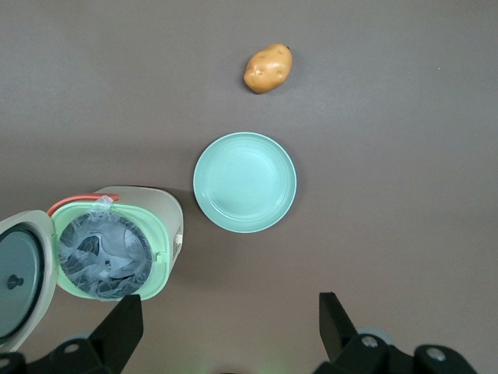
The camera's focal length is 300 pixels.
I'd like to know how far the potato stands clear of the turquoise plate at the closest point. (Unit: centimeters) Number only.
7.4

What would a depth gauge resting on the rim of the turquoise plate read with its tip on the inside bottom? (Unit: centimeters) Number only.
1.5

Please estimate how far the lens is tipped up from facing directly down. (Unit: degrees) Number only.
13

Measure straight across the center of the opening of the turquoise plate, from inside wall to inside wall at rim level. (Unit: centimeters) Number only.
18.5

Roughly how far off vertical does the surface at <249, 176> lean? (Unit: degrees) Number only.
89

